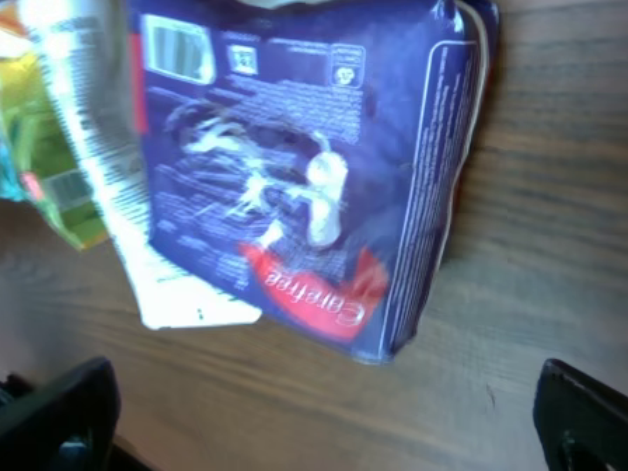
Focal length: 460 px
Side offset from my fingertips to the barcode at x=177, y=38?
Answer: For the barcode at x=177, y=38: 5.0 cm to the left.
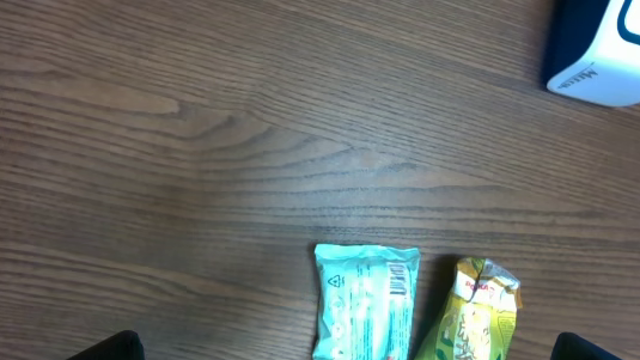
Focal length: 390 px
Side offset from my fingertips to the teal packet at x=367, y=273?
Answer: For the teal packet at x=367, y=273: 1.9 cm to the right.
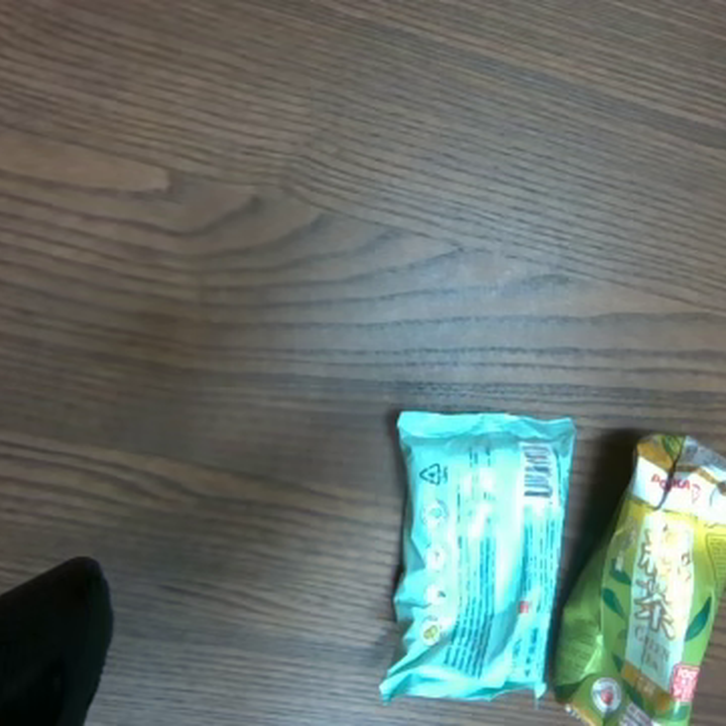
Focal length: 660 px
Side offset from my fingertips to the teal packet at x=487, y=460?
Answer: For the teal packet at x=487, y=460: 1.9 cm to the right.
